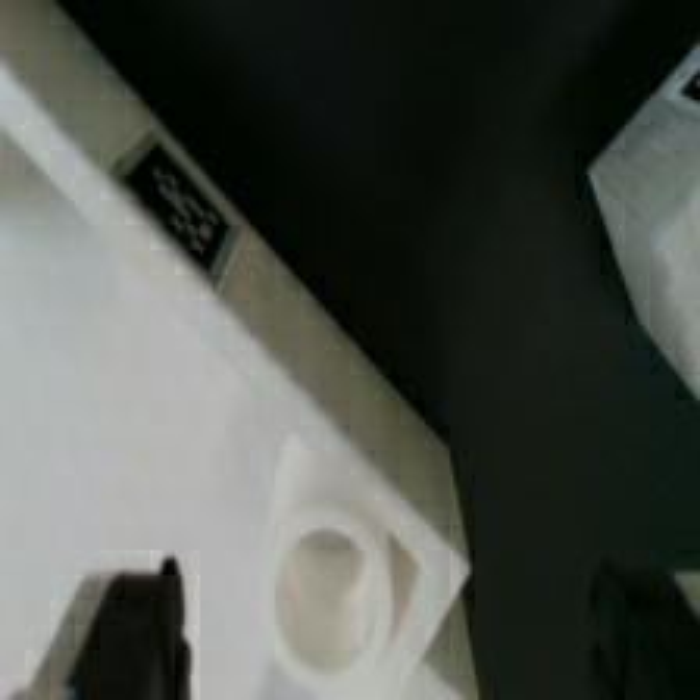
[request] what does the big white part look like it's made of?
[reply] It looks like white plastic, possibly 3D printed.
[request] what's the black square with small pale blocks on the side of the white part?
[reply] A fiducial marker tag
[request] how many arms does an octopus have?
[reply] An octopus has eight arms.
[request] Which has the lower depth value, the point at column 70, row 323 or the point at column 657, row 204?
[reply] point at column 657, row 204
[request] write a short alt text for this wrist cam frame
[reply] A white part with a round socket in its corner lies on a dark surface, with another pale part at the right edge.
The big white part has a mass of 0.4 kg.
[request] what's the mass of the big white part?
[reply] Its mass is 0.4 kg.
